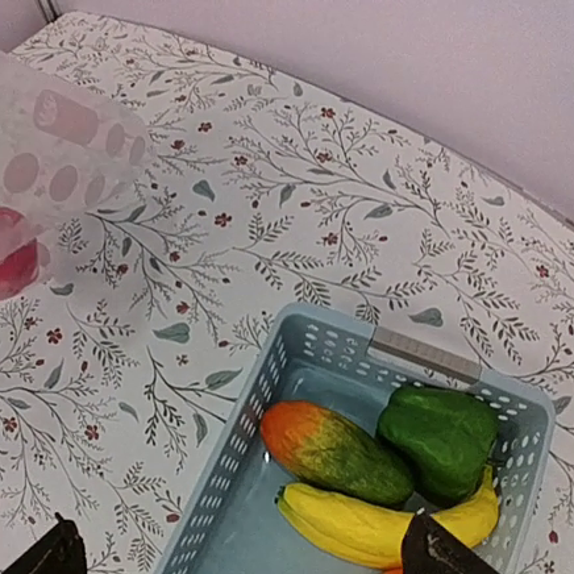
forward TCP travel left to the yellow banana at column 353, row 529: 110 millimeters
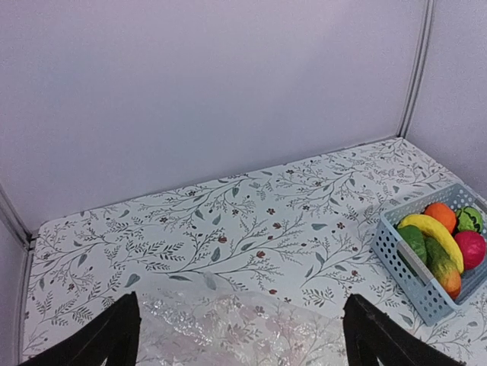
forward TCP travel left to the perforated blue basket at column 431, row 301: 116 millimeters
